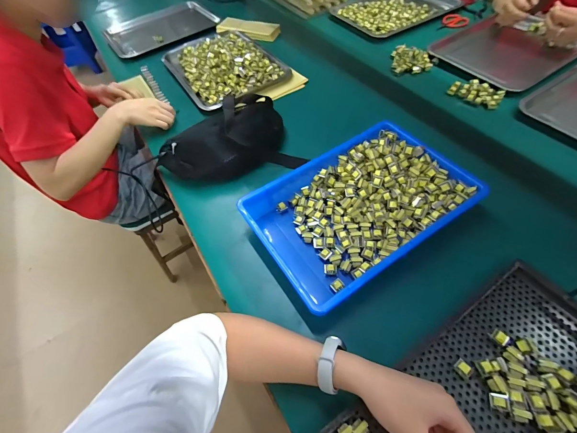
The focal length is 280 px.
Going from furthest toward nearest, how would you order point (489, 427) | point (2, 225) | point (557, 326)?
point (2, 225) → point (557, 326) → point (489, 427)

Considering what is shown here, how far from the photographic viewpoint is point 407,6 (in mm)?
969

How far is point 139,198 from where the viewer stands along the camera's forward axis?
2.932 ft

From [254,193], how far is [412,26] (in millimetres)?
835

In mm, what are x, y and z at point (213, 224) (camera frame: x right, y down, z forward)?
(-147, 15, 558)

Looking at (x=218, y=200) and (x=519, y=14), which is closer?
(x=218, y=200)

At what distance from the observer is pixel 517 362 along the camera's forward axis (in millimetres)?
370

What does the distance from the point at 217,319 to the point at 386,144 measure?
438 millimetres

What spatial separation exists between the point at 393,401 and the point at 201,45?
0.982 metres

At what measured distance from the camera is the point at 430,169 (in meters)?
0.514

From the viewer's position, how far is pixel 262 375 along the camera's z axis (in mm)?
367

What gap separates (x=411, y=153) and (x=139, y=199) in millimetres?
791

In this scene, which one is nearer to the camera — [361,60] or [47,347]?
[361,60]

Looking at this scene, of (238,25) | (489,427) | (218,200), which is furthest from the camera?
(238,25)

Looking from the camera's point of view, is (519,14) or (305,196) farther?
(519,14)

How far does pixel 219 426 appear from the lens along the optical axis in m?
1.084

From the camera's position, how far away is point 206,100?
77.1cm

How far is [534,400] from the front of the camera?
1.127 ft

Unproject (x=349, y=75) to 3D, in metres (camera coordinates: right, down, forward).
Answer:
(0.178, -0.412, 0.831)

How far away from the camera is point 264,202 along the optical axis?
20.96 inches

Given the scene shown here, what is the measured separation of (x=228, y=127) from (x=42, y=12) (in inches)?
18.03

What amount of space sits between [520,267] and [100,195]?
100.3 centimetres

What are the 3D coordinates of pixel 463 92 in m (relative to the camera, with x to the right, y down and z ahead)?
(0.429, -0.303, 0.695)
